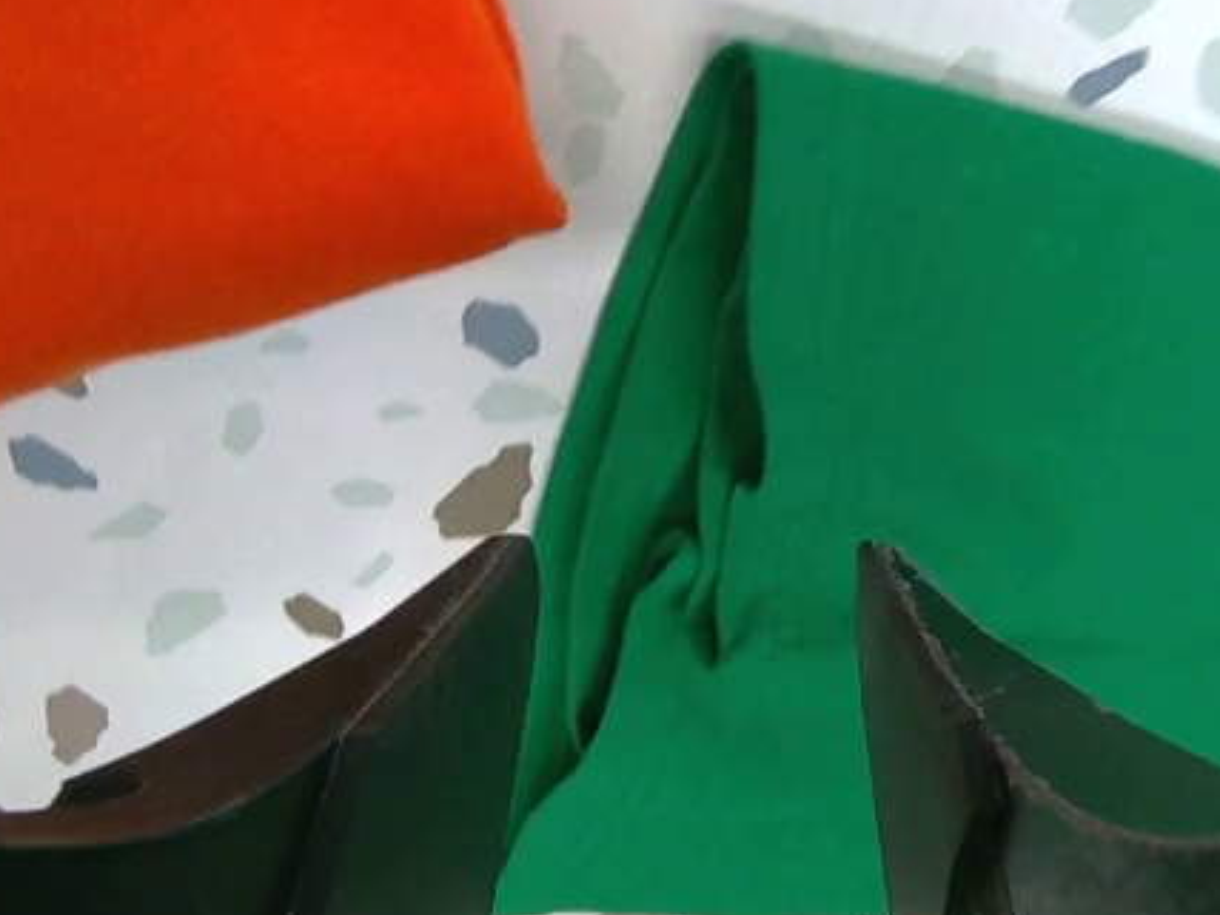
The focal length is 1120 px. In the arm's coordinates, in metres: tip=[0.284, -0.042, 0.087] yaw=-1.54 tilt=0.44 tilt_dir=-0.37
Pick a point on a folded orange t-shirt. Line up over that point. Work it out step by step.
Folded orange t-shirt: at (109, 24)
Where the gripper would land: (637, 341)
Gap right in the image ≈ -0.067 m
Gap up in the image ≈ 0.066 m
Image right, in the arm's axes = (cos(yaw), sin(yaw)) = (cos(-1.54), sin(-1.54)) = (0.031, -1.000)
Image up, in the arm's axes = (-sin(yaw), cos(yaw)) = (1.000, 0.031)
Move = gap right · image right + gap up · image up = -0.067 · (0.031, -1.000) + 0.066 · (1.000, 0.031) = (0.064, 0.069) m
Goal = tip + move = (0.284, -0.042) + (0.064, 0.069) = (0.348, 0.027) m
Distance to move = √(0.064² + 0.069²) = 0.094 m
Lined up to begin with (within 0.02 m)? 0.094 ≥ 0.02, so no
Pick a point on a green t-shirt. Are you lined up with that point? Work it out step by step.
Green t-shirt: at (1107, 480)
Where the gripper would land: (637, 341)
Gap right in the image ≈ 0.107 m
Gap up in the image ≈ -0.044 m
Image right, in the arm's axes = (cos(yaw), sin(yaw)) = (cos(-1.54), sin(-1.54)) = (0.031, -1.000)
Image up, in the arm's axes = (-sin(yaw), cos(yaw)) = (1.000, 0.031)
Move = gap right · image right + gap up · image up = 0.107 · (0.031, -1.000) + (-0.044) · (1.000, 0.031) = (-0.041, -0.108) m
Goal = tip + move = (0.284, -0.042) + (-0.041, -0.108) = (0.243, -0.150) m
Distance to move = √((-0.041)² + (-0.108)²) = 0.116 m
Lined up (within 0.02 m)? 0.116 ≥ 0.02, so no
